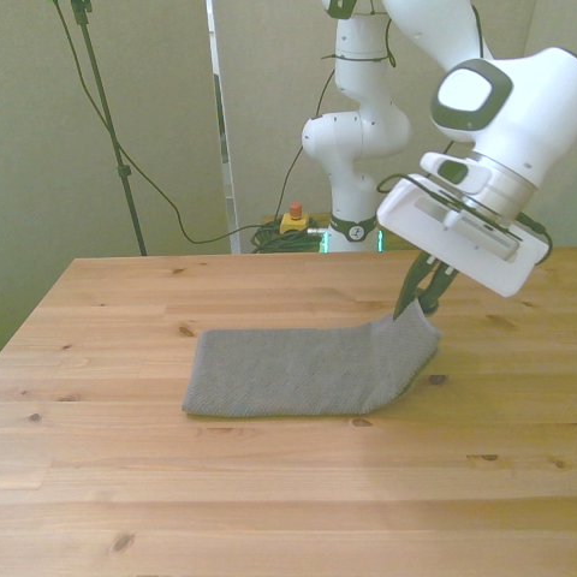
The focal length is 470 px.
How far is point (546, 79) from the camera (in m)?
0.491
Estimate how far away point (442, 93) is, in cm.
57.0
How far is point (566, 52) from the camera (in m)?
0.487
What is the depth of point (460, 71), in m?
0.555
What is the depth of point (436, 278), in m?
0.591
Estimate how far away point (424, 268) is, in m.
0.589
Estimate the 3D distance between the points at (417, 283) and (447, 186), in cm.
12.5
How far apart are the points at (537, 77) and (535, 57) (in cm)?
3.4
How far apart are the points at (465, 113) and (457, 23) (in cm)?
21.8
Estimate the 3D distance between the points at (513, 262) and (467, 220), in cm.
7.8
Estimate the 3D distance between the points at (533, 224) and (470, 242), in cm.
7.7
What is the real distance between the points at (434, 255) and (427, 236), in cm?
2.9
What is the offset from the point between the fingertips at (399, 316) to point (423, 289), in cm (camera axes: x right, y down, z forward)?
2.4, -3.7, -2.7
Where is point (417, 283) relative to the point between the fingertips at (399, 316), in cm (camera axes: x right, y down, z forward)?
1.6, -4.5, -2.9
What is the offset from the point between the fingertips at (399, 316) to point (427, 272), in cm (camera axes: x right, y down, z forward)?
2.6, -5.8, -3.5
